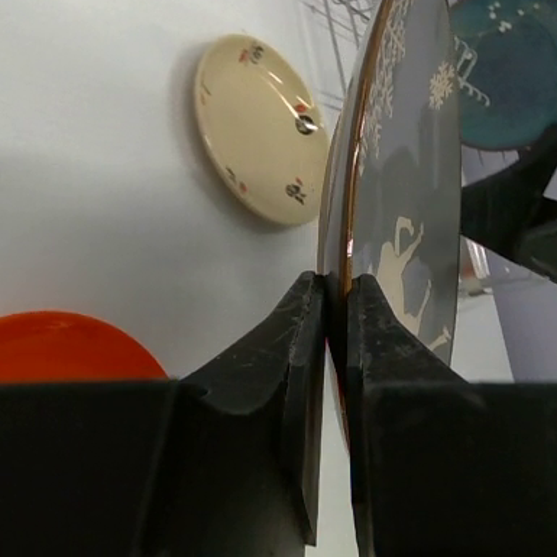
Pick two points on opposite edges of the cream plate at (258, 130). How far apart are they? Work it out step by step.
True size ≈ 15.1 cm
Edges: (217, 39), (308, 222)
Size in pixels = √((308 - 217)² + (222 - 39)²) = 204 px
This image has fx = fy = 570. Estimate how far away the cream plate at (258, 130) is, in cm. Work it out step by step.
Distance = focal length × true size / size in pixels = 570 × 15.1 / 204 = 42.2 cm
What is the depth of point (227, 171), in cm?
38.7
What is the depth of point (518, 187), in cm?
36.9
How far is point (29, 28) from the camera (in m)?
0.294
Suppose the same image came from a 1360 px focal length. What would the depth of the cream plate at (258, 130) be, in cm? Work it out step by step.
Distance = focal length × true size / size in pixels = 1360 × 15.1 / 204 = 100.7 cm
